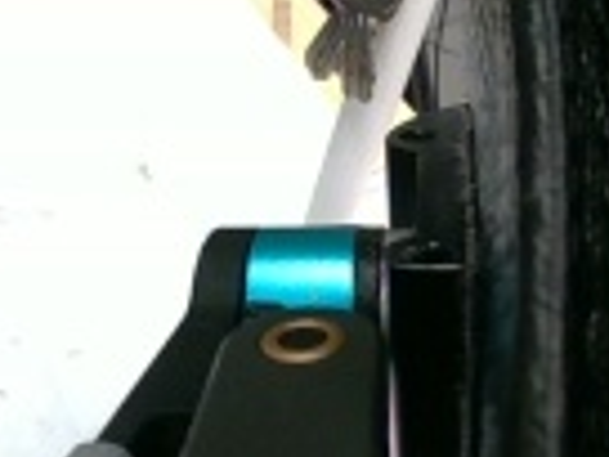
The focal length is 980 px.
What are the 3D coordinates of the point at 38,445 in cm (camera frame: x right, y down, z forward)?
(-9.2, 7.7, 36.4)

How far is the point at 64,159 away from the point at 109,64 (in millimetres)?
90

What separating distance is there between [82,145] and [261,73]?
0.441 ft

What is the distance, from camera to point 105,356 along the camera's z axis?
403mm

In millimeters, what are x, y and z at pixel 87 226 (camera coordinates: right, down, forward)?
(-94, -1, 459)

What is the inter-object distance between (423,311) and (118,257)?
14.52 inches

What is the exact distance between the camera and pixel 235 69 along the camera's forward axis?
0.591m

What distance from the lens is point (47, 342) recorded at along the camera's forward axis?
402mm

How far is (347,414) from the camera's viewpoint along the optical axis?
0.070 m

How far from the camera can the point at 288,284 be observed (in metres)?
0.093

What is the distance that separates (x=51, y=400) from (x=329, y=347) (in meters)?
0.322

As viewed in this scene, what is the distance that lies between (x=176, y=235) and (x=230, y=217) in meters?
0.032

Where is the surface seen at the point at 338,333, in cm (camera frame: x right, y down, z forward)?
(0.3, 0.9, 8.0)

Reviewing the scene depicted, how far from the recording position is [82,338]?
40.7 centimetres

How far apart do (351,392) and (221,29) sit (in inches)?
22.47

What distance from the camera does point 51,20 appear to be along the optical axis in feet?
1.918

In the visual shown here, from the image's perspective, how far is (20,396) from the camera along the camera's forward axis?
1.246ft

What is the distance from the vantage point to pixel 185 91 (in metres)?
0.560
